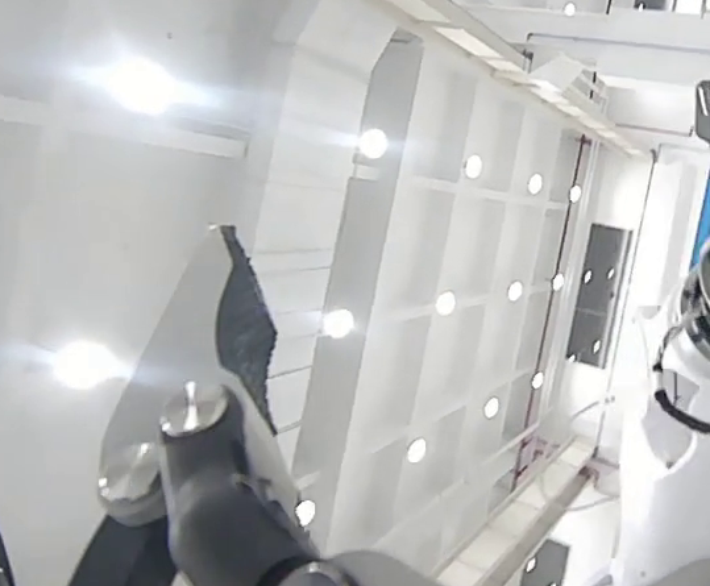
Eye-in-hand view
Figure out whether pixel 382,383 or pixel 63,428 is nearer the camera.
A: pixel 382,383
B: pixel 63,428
B: pixel 63,428
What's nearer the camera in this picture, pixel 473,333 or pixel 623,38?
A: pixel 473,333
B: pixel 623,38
B: pixel 623,38
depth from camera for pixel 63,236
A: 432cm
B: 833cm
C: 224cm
A: 432cm
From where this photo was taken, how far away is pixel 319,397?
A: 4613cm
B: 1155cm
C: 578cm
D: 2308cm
C: 578cm
